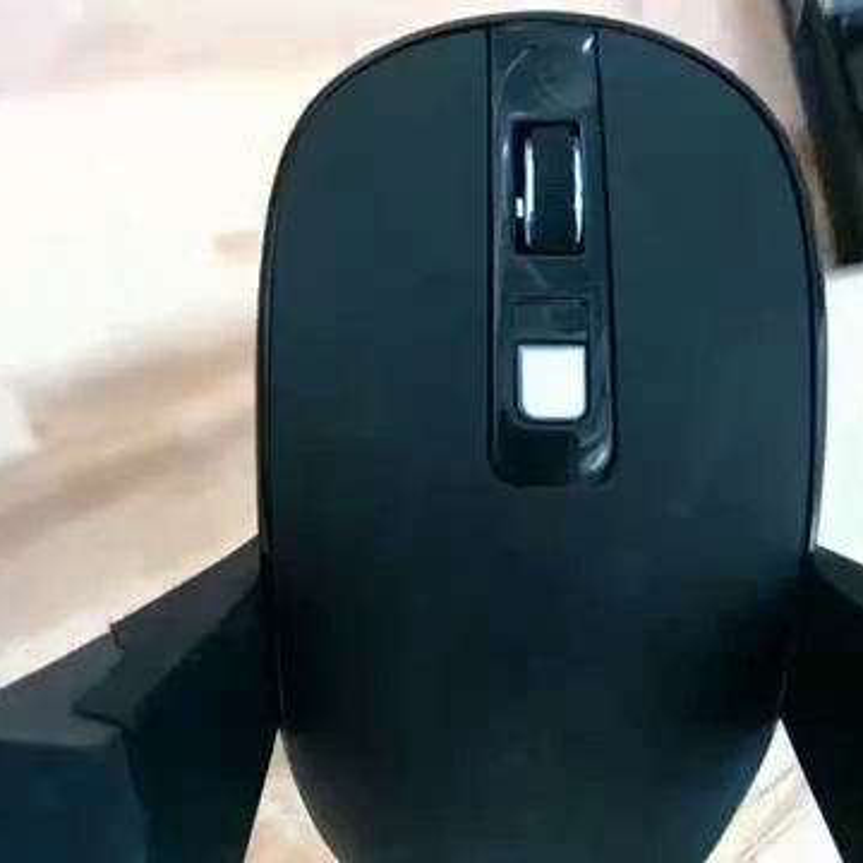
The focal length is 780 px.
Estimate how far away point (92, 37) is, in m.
0.21
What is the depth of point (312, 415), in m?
0.09
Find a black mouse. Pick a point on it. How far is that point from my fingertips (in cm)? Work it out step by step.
Where the fingertips would meet: pixel (528, 574), depth ≈ 11.0 cm
Black mouse: pixel (535, 408), depth ≈ 8.4 cm
Ahead = object depth - fingertip depth = 8.4 - 11.0 = -2.6 cm
Right of the fingertips ≈ -0.2 cm
Down from the fingertips ≈ -2.2 cm
Distance = √(ahead² + right² + down²) = √((-2.6)² + (-0.2)² + (-2.2)²) = 3.4 cm
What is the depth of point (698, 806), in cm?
9.2
